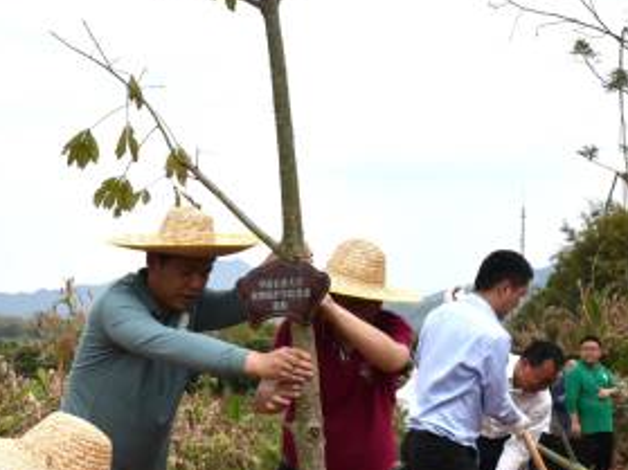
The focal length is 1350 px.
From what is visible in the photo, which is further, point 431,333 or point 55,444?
point 431,333

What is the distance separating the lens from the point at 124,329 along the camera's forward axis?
353 centimetres

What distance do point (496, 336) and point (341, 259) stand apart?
1377mm

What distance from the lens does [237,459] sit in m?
11.8

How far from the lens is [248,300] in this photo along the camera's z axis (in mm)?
3113

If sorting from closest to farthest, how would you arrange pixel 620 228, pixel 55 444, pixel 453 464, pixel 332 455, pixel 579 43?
pixel 55 444 → pixel 332 455 → pixel 453 464 → pixel 579 43 → pixel 620 228

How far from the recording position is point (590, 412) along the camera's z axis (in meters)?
11.2

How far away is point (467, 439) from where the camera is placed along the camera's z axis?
16.9 ft

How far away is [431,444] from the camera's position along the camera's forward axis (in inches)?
204

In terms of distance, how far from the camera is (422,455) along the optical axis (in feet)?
17.1

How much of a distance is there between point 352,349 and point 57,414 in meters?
1.25

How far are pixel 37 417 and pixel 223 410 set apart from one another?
2.58 meters

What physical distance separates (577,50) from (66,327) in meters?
4.29

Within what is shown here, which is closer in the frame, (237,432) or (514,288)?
(514,288)

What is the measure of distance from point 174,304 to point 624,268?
16772 millimetres

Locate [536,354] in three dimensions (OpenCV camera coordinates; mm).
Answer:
(1094, 589, 6675)

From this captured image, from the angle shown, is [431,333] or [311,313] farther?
[431,333]

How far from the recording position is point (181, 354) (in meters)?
3.36

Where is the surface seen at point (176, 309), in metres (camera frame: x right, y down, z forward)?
(-0.39, 0.21, 3.81)

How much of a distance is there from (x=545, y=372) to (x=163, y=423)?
328 centimetres

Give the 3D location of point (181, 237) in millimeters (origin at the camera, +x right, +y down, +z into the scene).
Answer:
(-360, 6, 3647)

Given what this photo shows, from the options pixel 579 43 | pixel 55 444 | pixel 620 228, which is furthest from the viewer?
pixel 620 228

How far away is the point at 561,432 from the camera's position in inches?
411
